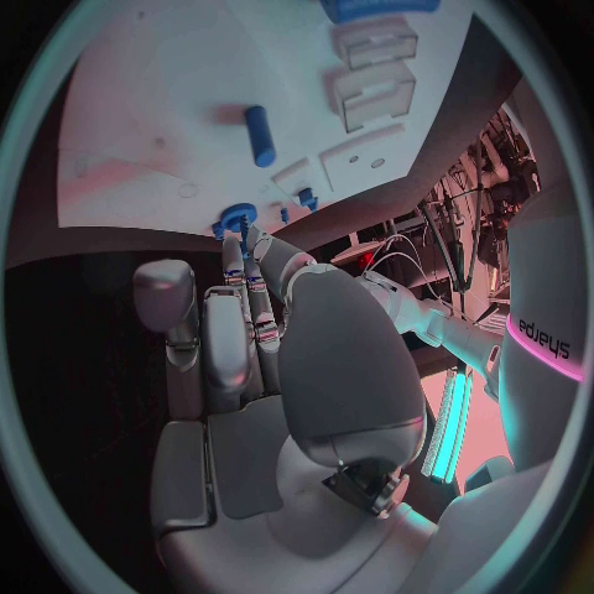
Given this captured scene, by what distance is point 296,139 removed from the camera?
143 millimetres

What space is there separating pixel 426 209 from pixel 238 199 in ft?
2.361

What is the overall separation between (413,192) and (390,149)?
301mm

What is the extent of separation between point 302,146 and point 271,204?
0.117 m

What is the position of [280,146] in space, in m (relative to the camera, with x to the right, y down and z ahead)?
(-0.012, -0.126, 0.147)

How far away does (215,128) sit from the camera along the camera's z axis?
3.90 inches

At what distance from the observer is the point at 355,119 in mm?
109

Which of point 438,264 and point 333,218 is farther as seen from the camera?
point 438,264

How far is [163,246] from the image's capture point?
0.800 feet

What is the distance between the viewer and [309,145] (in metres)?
0.156

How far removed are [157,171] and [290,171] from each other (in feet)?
0.495

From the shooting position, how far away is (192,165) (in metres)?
0.124

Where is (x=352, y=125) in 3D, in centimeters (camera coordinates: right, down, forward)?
(5.5, -12.4, 11.5)

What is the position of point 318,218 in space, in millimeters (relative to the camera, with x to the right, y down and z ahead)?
(71, -164, 417)

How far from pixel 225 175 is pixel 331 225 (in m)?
0.419

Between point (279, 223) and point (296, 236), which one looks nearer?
point (279, 223)

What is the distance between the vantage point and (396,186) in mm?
319

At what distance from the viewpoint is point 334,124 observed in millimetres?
133

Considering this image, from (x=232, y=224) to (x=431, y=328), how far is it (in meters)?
0.558

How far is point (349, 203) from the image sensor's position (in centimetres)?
37.0

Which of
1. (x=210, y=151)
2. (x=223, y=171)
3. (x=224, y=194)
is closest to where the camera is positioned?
(x=210, y=151)

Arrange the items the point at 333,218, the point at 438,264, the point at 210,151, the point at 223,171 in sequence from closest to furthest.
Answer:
the point at 210,151
the point at 223,171
the point at 333,218
the point at 438,264

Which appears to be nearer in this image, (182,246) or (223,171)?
(223,171)
